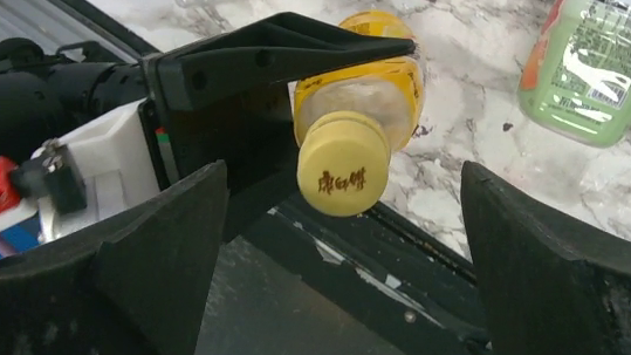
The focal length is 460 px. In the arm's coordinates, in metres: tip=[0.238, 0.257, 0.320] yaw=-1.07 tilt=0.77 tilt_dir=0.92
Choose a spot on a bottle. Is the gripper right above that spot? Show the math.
Bottle: pixel (386, 103)
Spot straight below the gripper: (342, 173)
Offset right in the picture ≈ -0.001 m
Offset up in the picture ≈ 0.015 m
Picture right, in the arm's axes = (cos(yaw), sin(yaw)) = (cos(-1.07), sin(-1.07)) = (0.480, -0.877)
Picture up, in the arm's axes = (-sin(yaw), cos(yaw)) = (0.877, 0.480)
Move = offset right × picture right + offset up × picture up = -0.001 × (0.480, -0.877) + 0.015 × (0.877, 0.480) = (0.013, 0.008) m
Target = tip + move = (0.238, 0.257) + (0.013, 0.008) = (0.251, 0.265) m
Distance to move = √(0.013² + 0.008²) = 0.015 m
Lined up (within 0.02 m)? 0.015 < 0.02, so yes
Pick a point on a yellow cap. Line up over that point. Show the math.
Yellow cap: pixel (345, 151)
Spot straight below the gripper: (342, 173)
Offset right in the picture ≈ 0.002 m
Offset up in the picture ≈ 0.008 m
Picture right, in the arm's axes = (cos(yaw), sin(yaw)) = (cos(-1.07), sin(-1.07)) = (0.480, -0.877)
Picture up, in the arm's axes = (-sin(yaw), cos(yaw)) = (0.877, 0.480)
Move = offset right × picture right + offset up × picture up = 0.002 × (0.480, -0.877) + 0.008 × (0.877, 0.480) = (0.008, 0.002) m
Target = tip + move = (0.238, 0.257) + (0.008, 0.002) = (0.246, 0.259) m
Distance to move = √(0.008² + 0.002²) = 0.008 m
Lined up before the move (within 0.02 m)? 0.008 < 0.02, so yes
